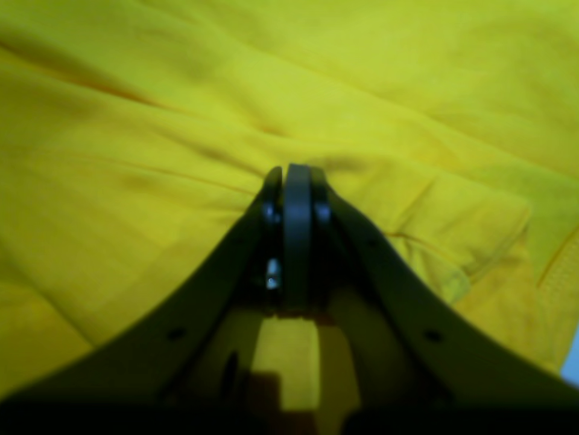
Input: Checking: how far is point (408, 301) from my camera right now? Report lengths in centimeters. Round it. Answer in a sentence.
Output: The distance from the camera to point (408, 301) is 6 centimeters.
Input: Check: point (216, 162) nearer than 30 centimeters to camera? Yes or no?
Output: yes
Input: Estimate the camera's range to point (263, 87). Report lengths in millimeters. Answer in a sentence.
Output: The estimated depth of point (263, 87) from the camera is 149 millimeters.
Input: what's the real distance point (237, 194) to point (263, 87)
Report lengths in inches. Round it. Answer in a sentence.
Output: A straight line from point (237, 194) to point (263, 87) would be 2 inches long.
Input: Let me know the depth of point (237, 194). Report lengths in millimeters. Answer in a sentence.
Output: Point (237, 194) sits 134 millimeters from the camera.
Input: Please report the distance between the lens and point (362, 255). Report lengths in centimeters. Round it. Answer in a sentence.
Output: From where the picture was taken, point (362, 255) is about 8 centimeters away.
